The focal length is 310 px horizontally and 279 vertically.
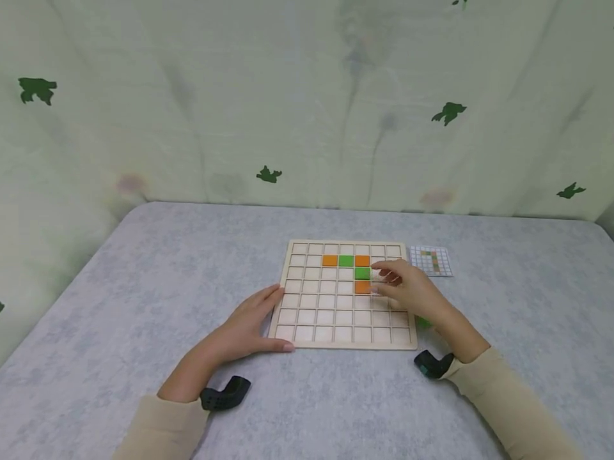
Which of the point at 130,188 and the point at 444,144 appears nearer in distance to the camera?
the point at 444,144

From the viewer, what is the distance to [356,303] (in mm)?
498

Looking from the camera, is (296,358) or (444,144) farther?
(444,144)

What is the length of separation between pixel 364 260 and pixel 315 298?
0.383 feet

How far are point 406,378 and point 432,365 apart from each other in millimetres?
43

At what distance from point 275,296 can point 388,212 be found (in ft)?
1.021

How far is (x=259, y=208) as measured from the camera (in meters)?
0.684

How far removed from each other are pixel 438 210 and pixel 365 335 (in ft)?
1.128

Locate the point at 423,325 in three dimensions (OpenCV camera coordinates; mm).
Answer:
(179, 164, 452)

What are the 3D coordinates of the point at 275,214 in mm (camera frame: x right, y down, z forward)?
(-64, -36, 665)

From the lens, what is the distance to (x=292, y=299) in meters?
0.512

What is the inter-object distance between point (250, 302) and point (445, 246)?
1.215 feet

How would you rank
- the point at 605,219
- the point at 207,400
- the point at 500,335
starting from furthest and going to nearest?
the point at 605,219, the point at 500,335, the point at 207,400

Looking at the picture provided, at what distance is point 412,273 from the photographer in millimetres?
435

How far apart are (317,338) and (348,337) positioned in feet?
0.149

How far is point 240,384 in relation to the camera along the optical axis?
0.414m

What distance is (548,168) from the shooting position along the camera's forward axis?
0.520 meters

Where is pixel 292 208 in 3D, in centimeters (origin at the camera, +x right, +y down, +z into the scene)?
(-3.0, -5.2, 67.5)

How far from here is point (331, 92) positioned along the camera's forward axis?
46.6 centimetres

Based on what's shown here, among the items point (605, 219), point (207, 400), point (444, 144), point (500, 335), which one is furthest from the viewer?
point (605, 219)

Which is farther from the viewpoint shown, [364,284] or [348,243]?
[348,243]

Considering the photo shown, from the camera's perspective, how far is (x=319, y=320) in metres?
0.484

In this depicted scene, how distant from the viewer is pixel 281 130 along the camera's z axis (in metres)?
0.529
